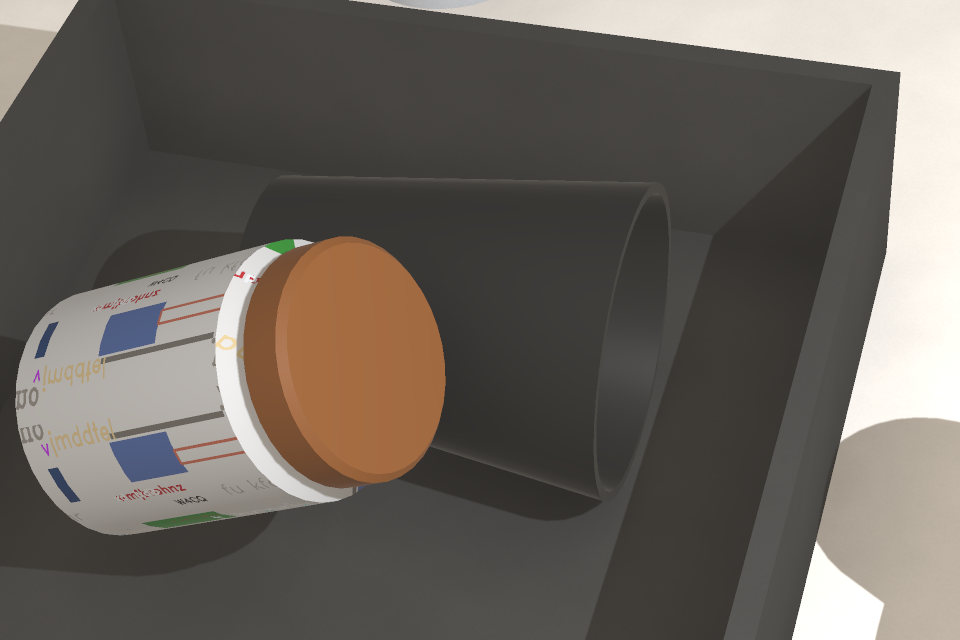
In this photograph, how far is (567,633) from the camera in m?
0.642

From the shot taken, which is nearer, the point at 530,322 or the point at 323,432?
the point at 323,432

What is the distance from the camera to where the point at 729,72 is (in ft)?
2.284

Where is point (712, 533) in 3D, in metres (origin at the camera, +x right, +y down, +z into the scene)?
(0.067, 0.061, 0.663)

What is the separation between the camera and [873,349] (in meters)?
0.712

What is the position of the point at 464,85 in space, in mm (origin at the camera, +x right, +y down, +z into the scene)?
(-5, -74, 731)

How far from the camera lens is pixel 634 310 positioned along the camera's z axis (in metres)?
0.695

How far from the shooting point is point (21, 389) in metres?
0.615

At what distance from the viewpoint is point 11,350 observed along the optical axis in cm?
71.6

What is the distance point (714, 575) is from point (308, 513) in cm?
12.1

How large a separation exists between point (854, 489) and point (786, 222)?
10.1cm

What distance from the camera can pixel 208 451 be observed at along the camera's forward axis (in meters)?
0.578

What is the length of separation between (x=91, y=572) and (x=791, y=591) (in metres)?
0.203

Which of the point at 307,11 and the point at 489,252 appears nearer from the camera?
the point at 489,252

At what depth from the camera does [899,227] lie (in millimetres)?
748

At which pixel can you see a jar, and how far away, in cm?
[231,387], 56.8 cm

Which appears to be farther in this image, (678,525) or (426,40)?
(426,40)

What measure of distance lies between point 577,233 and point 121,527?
0.147 m
